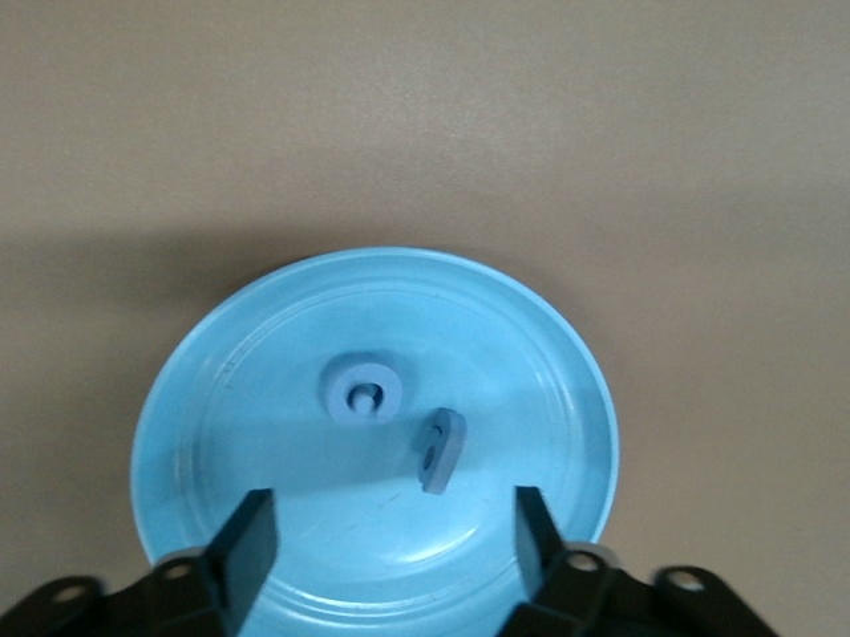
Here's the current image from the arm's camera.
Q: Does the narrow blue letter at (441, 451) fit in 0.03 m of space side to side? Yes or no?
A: yes
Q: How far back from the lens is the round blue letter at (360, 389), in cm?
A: 21.7 cm
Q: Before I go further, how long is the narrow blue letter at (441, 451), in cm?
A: 3.6 cm
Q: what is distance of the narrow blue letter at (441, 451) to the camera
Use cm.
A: 22.0 cm
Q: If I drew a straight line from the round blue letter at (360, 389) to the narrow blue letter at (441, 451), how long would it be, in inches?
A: 1.7 in
